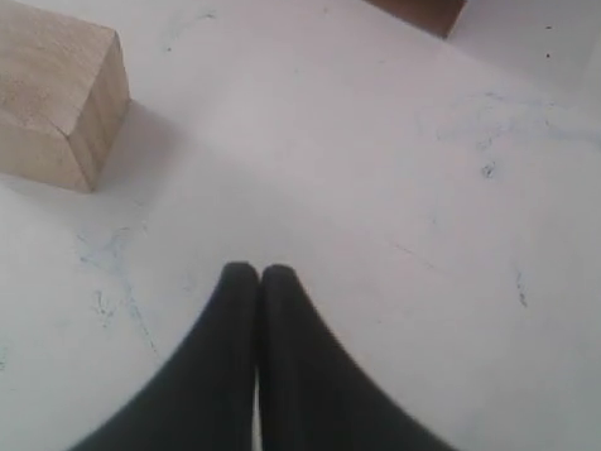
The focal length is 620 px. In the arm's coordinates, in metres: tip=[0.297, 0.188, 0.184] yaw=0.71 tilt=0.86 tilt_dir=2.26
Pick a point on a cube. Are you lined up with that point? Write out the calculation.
Cube: at (33, 92)
Going straight down, the gripper lands at: (249, 428)
Offset right in the picture ≈ -0.099 m
Offset up in the picture ≈ 0.127 m
Picture right, in the arm's axes = (cos(yaw), sin(yaw)) = (cos(0.71), sin(0.71)) = (0.758, 0.652)
Picture up, in the arm's axes = (-sin(yaw), cos(yaw)) = (-0.652, 0.758)
Move = offset right × picture right + offset up × picture up = -0.099 × (0.758, 0.652) + 0.127 × (-0.652, 0.758) = (-0.158, 0.032) m
Goal = tip + move = (0.297, 0.188) + (-0.158, 0.032) = (0.139, 0.220) m
Distance to move = √((-0.158)² + 0.032²) = 0.161 m
Lined up (within 0.02 m)? 0.161 ≥ 0.02, so no
